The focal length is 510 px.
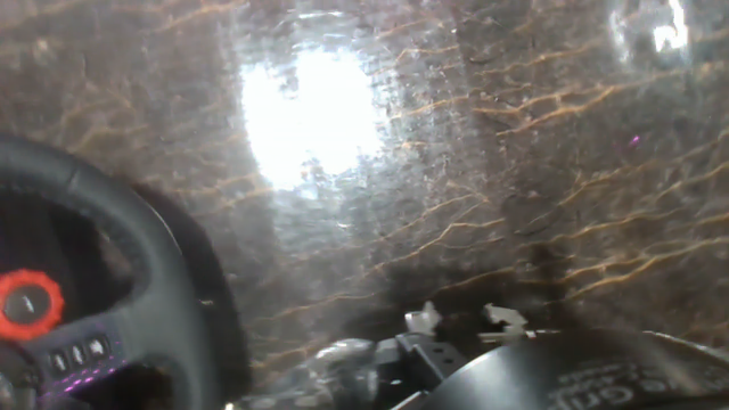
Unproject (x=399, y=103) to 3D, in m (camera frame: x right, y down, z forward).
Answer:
(0.022, -0.087, 0.424)

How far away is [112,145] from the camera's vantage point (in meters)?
0.415

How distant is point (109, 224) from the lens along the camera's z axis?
31.5 cm

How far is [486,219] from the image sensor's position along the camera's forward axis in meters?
0.429

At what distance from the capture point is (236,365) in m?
0.428

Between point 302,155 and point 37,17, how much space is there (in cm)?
23.5

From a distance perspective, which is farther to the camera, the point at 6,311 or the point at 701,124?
the point at 701,124

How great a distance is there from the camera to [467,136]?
16.80 inches

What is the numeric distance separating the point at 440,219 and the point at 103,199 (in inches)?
9.76

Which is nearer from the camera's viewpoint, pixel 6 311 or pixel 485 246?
pixel 6 311

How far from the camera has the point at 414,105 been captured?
1.392 ft

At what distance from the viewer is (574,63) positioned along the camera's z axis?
0.427m

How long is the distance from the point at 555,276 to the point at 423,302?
0.371ft

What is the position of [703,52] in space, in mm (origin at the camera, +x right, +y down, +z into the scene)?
(276, -130, 431)

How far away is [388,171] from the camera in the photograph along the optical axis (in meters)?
0.425

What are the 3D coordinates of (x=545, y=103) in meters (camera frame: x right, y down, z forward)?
(0.143, -0.087, 0.427)

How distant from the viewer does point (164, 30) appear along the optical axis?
41.2cm

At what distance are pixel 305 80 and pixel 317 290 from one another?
0.173 metres

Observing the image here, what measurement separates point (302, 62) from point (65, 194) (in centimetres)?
20.3

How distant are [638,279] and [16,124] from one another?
1.718 ft
